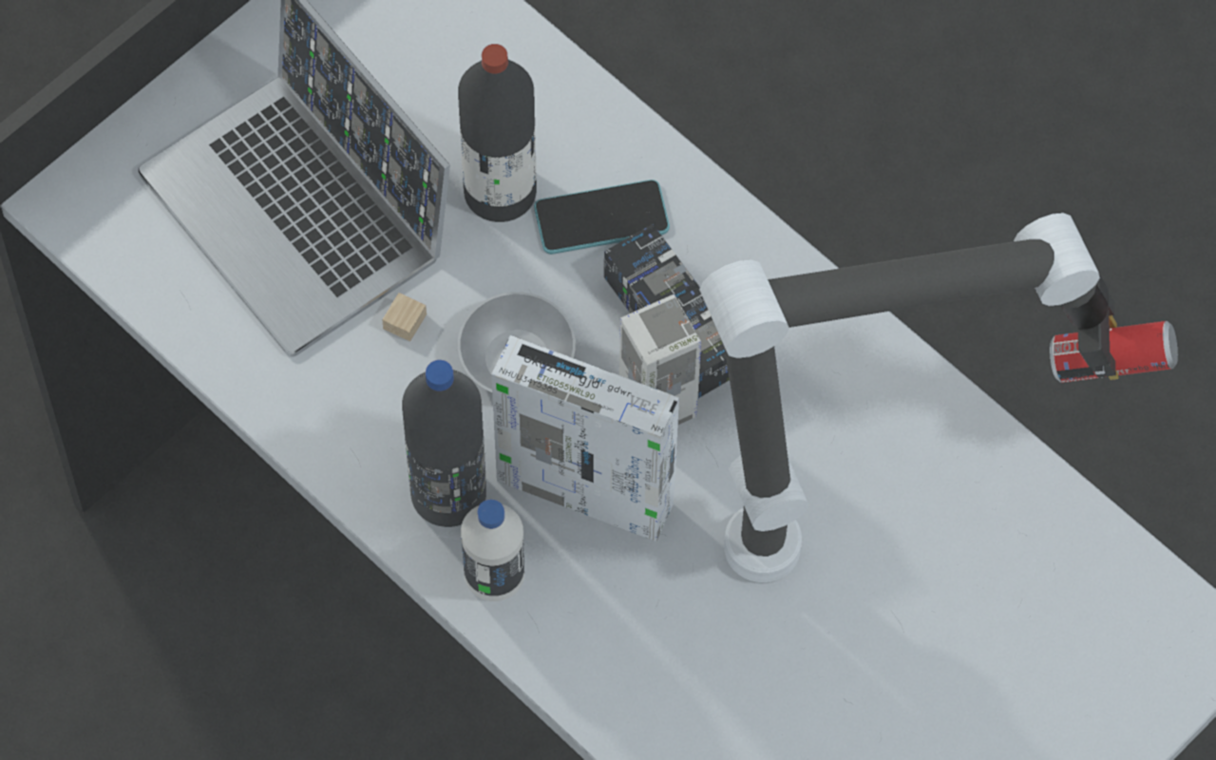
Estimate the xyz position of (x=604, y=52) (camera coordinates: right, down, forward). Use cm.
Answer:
(-0.5, -49.2, 555.0)

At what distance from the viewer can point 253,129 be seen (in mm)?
4457

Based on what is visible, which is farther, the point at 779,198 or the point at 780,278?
the point at 779,198

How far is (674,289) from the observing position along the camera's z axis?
14.115 ft

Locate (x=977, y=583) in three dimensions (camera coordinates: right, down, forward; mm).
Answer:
(421, 233, 4211)

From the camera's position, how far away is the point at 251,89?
14.751 ft

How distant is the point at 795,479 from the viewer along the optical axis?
4.06m

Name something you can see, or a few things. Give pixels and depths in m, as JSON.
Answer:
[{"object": "bottle", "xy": [498, 137], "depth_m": 4.235}, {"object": "phone", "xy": [599, 216], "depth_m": 4.412}]

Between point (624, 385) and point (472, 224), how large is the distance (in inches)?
19.00

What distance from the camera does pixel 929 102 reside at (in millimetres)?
5515

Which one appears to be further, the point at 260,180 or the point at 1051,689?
the point at 260,180

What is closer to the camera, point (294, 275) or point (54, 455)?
point (294, 275)

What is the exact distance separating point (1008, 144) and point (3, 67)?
4.945 ft

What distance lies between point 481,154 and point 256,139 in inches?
12.90

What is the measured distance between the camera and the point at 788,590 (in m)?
4.21

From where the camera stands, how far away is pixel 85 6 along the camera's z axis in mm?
5581

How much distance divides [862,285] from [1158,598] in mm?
707

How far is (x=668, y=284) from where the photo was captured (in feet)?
14.12
